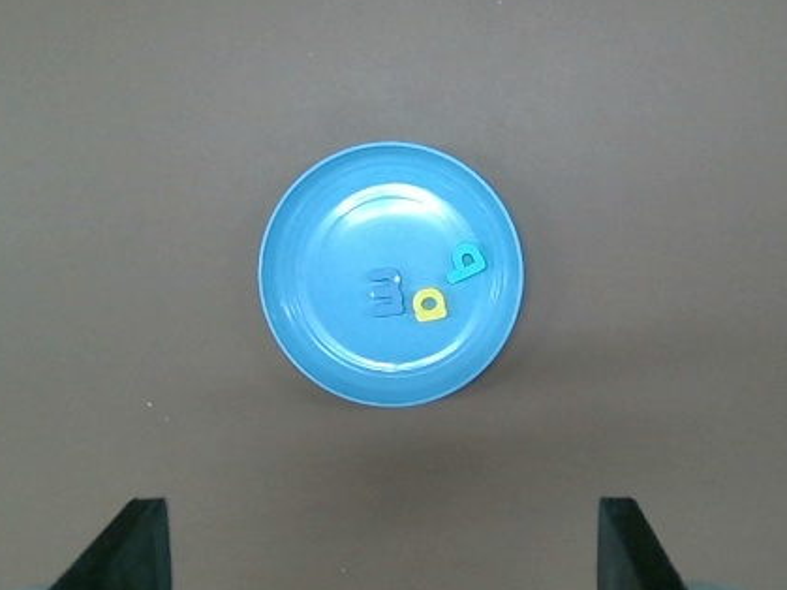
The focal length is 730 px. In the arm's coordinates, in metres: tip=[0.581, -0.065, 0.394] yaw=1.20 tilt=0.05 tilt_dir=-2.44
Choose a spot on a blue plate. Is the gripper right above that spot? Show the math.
Blue plate: at (391, 254)
Where the gripper would land: (441, 287)
Gap right in the image ≈ -0.039 m
Gap up in the image ≈ 0.026 m
Image right, in the arm's axes = (cos(yaw), sin(yaw)) = (cos(1.20), sin(1.20)) = (0.362, 0.932)
Image up, in the arm's axes = (-sin(yaw), cos(yaw)) = (-0.932, 0.362)
Move = gap right · image right + gap up · image up = -0.039 · (0.362, 0.932) + 0.026 · (-0.932, 0.362) = (-0.038, -0.027) m
Goal = tip + move = (0.581, -0.065) + (-0.038, -0.027) = (0.543, -0.092) m
Distance to move = √((-0.038)² + (-0.027)²) = 0.047 m
Lined up (within 0.02 m)? 0.047 ≥ 0.02, so no
